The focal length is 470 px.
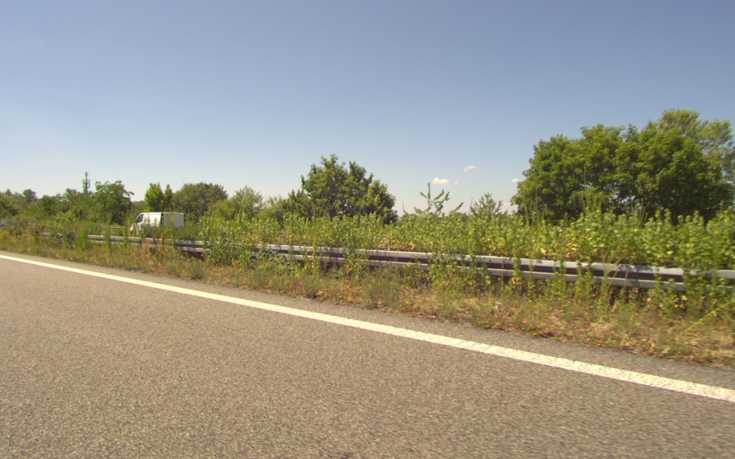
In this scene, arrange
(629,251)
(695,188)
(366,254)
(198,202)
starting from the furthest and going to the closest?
1. (198,202)
2. (695,188)
3. (366,254)
4. (629,251)

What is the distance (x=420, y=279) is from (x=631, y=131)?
26487 millimetres

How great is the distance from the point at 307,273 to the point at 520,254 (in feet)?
15.9

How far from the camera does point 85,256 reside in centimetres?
1456

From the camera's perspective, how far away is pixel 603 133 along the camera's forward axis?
29096 mm

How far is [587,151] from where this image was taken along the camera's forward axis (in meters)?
29.3

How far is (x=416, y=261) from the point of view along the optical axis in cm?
864

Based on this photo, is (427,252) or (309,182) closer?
(427,252)

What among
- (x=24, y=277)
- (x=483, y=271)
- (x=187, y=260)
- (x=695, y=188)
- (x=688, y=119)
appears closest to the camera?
(x=483, y=271)

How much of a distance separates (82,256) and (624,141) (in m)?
28.8

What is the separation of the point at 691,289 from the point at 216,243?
32.9 feet

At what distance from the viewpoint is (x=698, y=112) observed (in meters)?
33.4

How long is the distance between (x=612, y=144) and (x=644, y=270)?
2580 cm

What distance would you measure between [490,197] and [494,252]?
26.8 meters

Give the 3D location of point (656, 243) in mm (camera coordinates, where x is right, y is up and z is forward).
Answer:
(3806, -176, 6561)

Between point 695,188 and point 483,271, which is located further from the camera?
point 695,188

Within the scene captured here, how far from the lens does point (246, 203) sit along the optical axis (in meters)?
50.3

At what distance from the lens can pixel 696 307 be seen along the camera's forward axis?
5.76m

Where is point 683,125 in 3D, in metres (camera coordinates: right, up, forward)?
(21.36, 6.90, 33.38)

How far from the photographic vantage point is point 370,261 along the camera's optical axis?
360 inches

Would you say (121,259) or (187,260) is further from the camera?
(121,259)

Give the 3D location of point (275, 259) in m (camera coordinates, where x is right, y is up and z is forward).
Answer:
(-2.06, -0.65, 10.54)

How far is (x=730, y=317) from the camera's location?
5.74 metres
